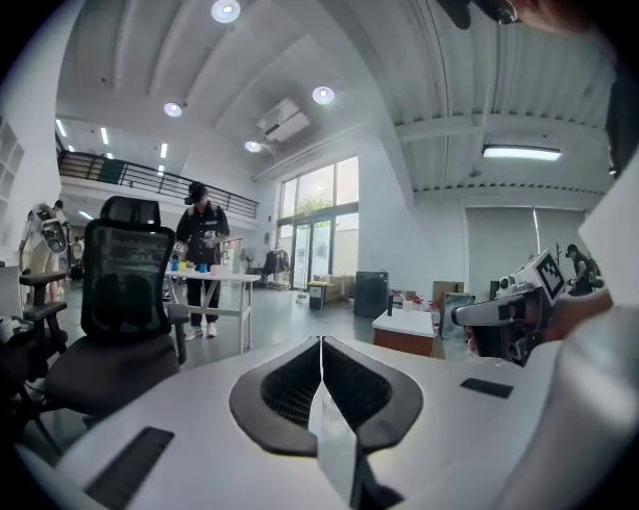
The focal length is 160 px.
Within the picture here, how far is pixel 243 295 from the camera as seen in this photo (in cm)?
105.0

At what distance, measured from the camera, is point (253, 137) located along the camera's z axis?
4.964m

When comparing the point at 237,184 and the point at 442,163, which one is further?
the point at 237,184

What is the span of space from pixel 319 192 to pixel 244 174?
11.994 feet

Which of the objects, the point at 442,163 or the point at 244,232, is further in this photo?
the point at 244,232

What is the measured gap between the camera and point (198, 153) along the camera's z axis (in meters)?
4.408

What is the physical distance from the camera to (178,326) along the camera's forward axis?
0.475m

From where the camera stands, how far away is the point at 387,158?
3512mm

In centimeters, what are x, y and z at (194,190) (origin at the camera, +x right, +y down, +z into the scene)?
(-117.9, -61.2, 120.2)

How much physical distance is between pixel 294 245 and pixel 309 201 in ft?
5.316

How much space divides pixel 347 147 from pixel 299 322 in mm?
4888

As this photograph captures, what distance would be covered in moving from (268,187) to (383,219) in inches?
203.46

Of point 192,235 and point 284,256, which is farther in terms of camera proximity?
point 284,256

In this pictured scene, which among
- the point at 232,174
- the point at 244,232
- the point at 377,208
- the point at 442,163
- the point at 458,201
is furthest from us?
the point at 244,232

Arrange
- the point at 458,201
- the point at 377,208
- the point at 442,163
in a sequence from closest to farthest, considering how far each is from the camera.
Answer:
1. the point at 442,163
2. the point at 458,201
3. the point at 377,208

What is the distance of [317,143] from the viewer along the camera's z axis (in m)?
4.349

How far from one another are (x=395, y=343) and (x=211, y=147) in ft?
25.221

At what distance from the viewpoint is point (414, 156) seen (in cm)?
200.2

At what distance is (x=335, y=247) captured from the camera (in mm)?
4496

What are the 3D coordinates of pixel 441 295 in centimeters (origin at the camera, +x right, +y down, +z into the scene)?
(232.1, 75.6, 250.6)

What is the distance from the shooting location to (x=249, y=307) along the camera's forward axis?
136.5 centimetres

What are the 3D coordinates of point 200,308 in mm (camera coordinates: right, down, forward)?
(-1002, 449, 1103)

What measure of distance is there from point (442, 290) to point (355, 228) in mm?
2558
